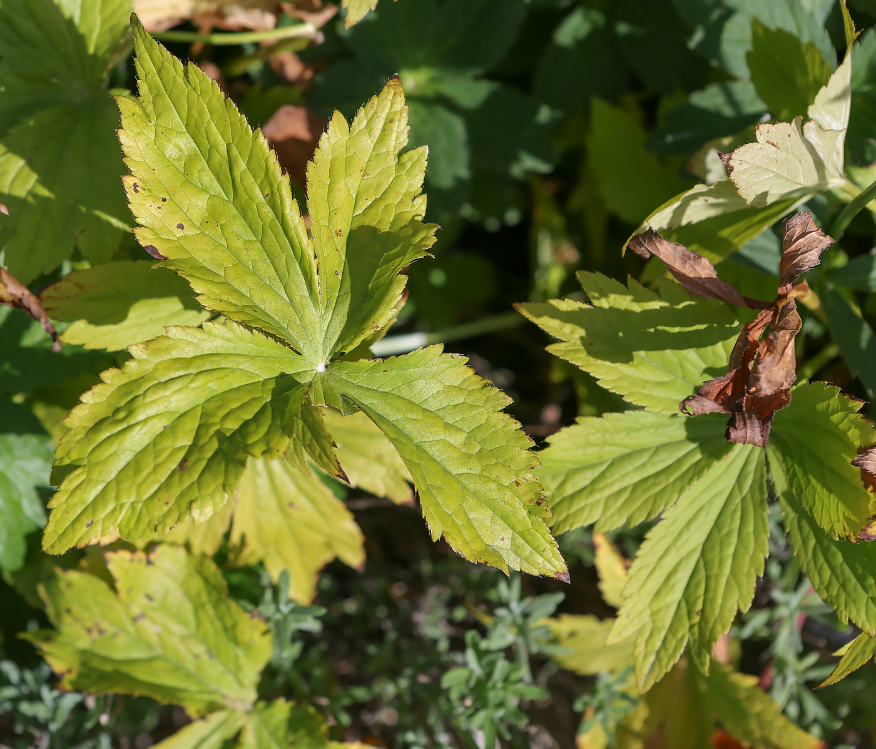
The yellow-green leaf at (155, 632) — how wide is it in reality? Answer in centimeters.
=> I'd say 4.9 cm.
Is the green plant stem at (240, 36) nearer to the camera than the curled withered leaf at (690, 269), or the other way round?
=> The curled withered leaf is nearer.
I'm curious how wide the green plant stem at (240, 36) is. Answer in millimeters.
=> Best guess: 4 mm.
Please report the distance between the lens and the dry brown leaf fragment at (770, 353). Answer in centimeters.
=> Close to 20.9 cm.
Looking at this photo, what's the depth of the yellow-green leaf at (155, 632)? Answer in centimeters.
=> Somewhere near 29.1 cm.
